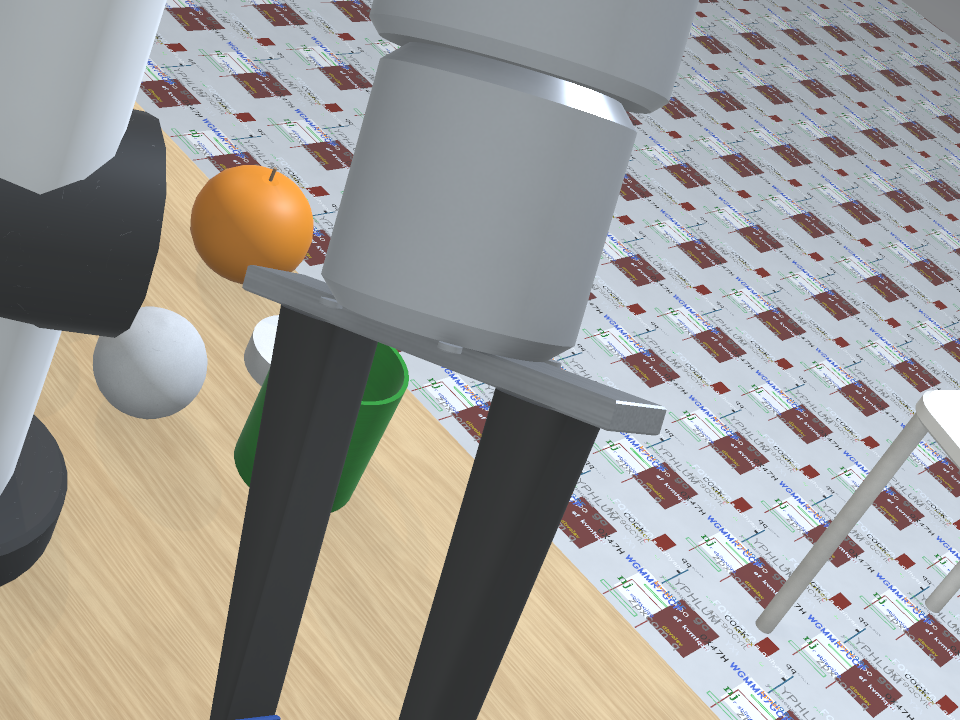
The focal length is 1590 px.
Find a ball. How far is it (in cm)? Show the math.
Location: (151, 365)
Endpoints: (106, 397), (197, 332)
Apparent span = sqrt((197 - 106)^2 + (397 - 332)^2) = 112 px
Actual span: about 6.4 cm
Depth = focal length * actual span / apparent span = 1590 * 6.4 / 112 = 90.9 cm
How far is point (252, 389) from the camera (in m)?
1.02
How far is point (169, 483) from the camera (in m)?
0.92
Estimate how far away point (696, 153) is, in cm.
352.5
